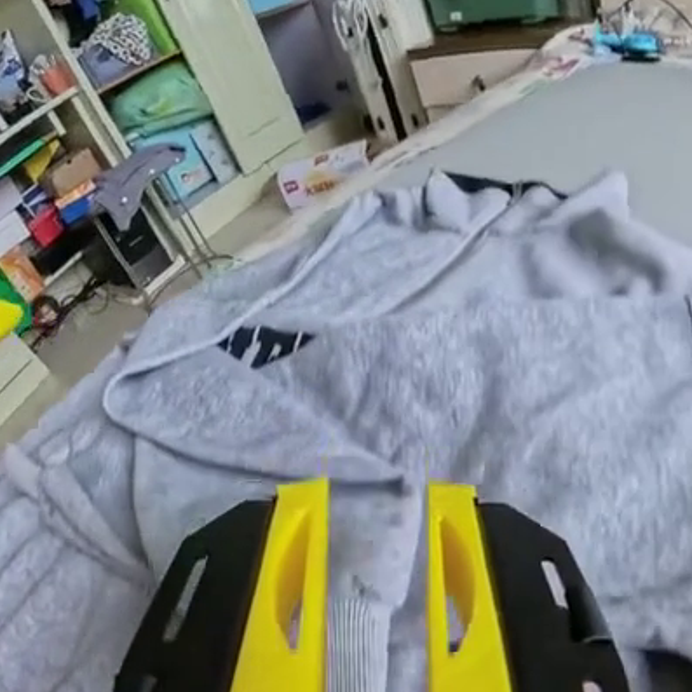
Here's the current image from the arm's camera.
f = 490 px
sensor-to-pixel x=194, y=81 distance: 2.35 m.
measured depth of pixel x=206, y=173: 2.67 m.
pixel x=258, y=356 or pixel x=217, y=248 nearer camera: Pixel x=258, y=356.
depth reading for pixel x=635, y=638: 0.18 m.
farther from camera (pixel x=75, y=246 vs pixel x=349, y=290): Pixel x=75, y=246.
